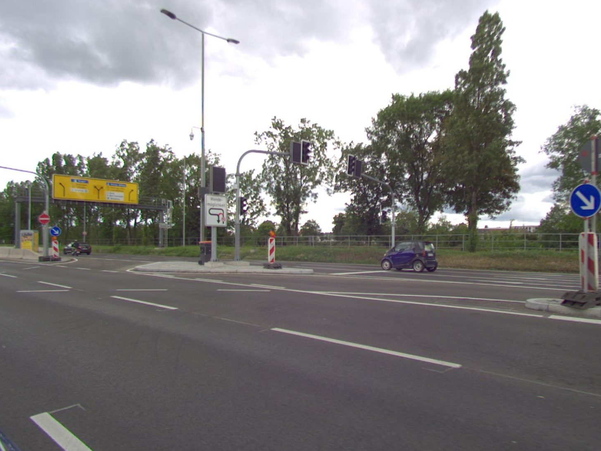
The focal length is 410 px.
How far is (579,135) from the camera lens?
26.7m

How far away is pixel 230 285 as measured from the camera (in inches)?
499

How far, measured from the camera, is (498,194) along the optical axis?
33.1 metres

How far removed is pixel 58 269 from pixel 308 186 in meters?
31.4

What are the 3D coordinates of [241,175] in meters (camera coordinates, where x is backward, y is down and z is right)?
(-20.12, -2.32, -2.84)

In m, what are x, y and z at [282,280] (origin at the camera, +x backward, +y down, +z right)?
(-14.08, 1.83, -0.59)

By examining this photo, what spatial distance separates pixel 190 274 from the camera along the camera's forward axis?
16869mm

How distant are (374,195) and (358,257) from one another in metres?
8.80

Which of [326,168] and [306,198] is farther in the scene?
[306,198]

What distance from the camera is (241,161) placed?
20.2 m

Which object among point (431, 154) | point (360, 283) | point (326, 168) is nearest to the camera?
point (360, 283)

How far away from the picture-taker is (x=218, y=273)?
673 inches

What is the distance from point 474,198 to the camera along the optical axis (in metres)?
32.3

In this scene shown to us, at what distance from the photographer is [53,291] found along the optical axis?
39.2 feet

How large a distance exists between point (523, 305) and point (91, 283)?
1289 centimetres

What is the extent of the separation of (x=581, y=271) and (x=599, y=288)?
9.89 m

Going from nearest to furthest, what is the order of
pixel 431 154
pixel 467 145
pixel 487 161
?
1. pixel 467 145
2. pixel 487 161
3. pixel 431 154

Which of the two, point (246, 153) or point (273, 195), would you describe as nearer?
point (246, 153)

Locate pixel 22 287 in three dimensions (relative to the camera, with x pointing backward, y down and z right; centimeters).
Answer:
(-1344, 190, -872)

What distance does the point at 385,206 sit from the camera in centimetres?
3796

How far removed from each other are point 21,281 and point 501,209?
3062 cm

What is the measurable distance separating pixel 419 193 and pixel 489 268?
578 inches

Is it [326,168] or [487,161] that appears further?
[326,168]
